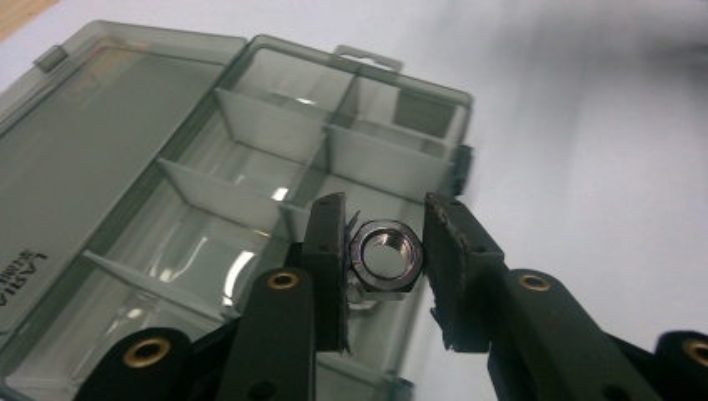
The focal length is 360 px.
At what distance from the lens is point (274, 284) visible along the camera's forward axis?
2.73 inches

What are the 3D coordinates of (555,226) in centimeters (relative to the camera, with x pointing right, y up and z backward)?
(11.4, -1.4, -20.5)

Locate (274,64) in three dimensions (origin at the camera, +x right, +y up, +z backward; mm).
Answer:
(-47, 81, -214)

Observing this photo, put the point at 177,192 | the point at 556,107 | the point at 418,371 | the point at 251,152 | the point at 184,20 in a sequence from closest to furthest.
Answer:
the point at 418,371 → the point at 177,192 → the point at 251,152 → the point at 556,107 → the point at 184,20

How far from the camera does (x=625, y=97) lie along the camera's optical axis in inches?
10.23

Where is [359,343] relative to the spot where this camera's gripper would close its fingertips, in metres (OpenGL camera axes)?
(-0.007, -0.059, -0.055)

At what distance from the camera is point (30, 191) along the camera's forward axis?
19.8 centimetres

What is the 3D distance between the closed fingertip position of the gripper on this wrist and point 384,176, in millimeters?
86

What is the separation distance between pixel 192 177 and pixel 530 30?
0.281 m

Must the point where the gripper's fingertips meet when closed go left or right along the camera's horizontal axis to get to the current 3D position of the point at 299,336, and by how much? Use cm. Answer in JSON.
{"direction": "left", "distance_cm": 1.8}

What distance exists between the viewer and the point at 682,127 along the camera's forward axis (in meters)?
0.248

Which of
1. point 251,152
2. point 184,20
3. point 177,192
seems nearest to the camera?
point 177,192

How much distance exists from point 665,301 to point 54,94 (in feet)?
1.238

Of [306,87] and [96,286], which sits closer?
[96,286]

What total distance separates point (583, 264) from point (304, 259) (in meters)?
0.180

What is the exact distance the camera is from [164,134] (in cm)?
22.1

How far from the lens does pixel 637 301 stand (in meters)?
0.186

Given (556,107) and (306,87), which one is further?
(556,107)

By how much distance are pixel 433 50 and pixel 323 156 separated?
5.84 inches

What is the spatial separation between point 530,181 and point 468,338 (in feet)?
0.562

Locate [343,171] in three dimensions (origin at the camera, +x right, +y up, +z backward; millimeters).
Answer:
(-6, 17, -206)

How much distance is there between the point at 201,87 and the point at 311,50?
8.2 centimetres

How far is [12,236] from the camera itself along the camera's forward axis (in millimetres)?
184

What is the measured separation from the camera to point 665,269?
19.6 cm

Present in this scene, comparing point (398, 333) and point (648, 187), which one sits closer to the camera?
point (398, 333)

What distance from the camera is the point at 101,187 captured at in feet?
0.659

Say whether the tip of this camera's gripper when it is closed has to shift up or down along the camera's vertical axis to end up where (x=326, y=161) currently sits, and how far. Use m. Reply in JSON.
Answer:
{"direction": "up", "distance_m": 0.029}
